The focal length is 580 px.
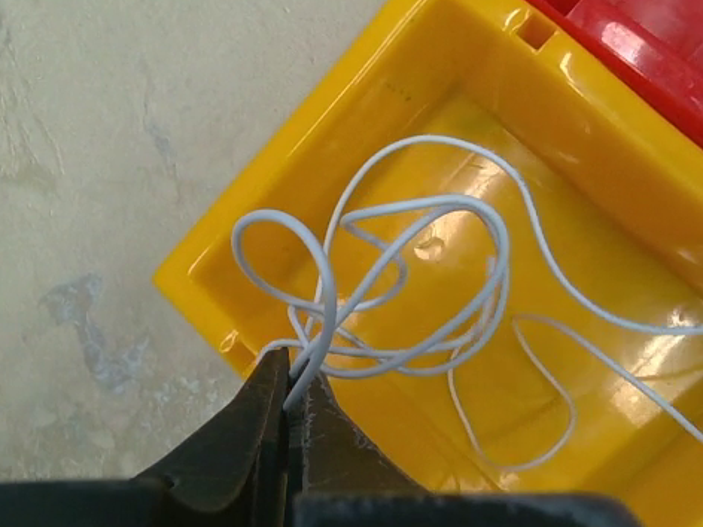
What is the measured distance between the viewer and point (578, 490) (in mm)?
209

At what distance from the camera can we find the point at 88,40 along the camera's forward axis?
254 mm

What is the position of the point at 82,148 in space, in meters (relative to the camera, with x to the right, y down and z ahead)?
(-0.121, -0.052, 0.254)

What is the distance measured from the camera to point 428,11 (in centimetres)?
14.7

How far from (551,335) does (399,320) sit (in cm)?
5.5

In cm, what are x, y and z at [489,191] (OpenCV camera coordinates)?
(5.0, -2.6, 21.6)

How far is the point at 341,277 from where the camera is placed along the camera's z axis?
0.742ft

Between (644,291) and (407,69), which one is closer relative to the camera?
(407,69)

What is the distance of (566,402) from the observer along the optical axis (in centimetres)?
21.0

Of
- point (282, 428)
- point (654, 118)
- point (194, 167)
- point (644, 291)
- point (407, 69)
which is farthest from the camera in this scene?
point (194, 167)

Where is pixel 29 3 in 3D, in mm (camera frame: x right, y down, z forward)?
(-149, -121, 261)

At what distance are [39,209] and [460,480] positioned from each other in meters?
0.215

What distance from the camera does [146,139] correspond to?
0.813 feet

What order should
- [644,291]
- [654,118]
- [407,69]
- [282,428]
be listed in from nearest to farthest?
[282,428]
[654,118]
[407,69]
[644,291]

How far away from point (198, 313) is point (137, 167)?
0.118 metres

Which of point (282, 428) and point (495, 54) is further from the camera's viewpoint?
point (495, 54)

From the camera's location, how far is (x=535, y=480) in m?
0.212

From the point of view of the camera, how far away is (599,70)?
0.453ft

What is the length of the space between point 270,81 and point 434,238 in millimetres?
93

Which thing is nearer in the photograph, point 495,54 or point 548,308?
point 495,54

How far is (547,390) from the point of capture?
0.212 m

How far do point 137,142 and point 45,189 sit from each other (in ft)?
0.169
